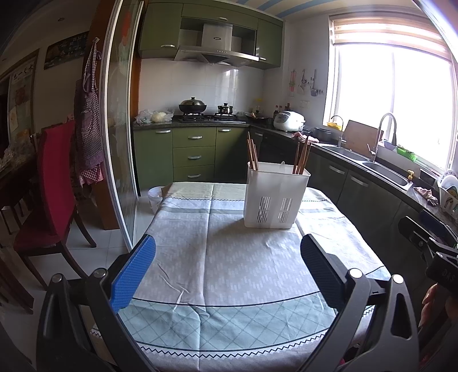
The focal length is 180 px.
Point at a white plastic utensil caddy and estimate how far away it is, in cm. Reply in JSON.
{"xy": [274, 193], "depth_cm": 39.3}
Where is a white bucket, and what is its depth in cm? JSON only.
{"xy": [155, 194], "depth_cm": 163.6}
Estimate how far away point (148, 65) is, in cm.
164.0
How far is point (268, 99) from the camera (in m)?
2.218
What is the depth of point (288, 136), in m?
1.405
